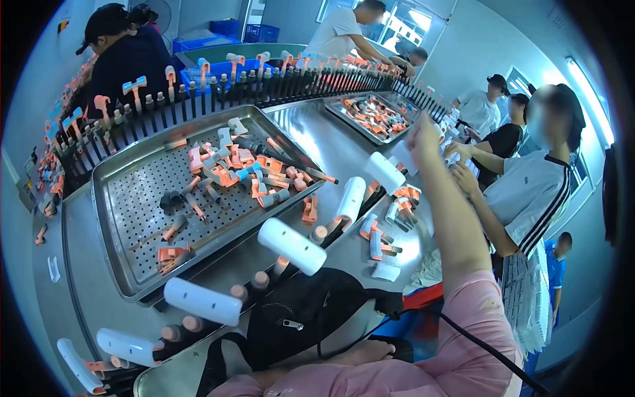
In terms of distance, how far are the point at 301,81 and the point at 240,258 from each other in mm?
798

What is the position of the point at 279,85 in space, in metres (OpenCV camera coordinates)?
(-0.126, -0.470, 0.773)

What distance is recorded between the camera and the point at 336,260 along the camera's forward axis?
1.701 feet

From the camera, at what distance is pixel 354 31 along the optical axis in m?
0.995

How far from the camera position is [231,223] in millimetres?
432

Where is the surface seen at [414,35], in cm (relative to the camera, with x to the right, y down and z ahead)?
(214.7, -323.0, 271.8)

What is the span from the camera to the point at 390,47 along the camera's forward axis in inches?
129.20

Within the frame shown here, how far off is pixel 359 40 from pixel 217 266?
1454mm

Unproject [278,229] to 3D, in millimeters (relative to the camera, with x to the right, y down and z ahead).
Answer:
(-32, 36, 213)

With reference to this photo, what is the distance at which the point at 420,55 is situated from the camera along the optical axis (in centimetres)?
159.8

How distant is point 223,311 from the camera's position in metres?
0.147

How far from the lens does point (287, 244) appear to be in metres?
0.207

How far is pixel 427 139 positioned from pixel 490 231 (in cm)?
48.5

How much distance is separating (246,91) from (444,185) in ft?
2.523

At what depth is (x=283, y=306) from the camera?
0.339 m

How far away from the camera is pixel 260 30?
2.990 metres
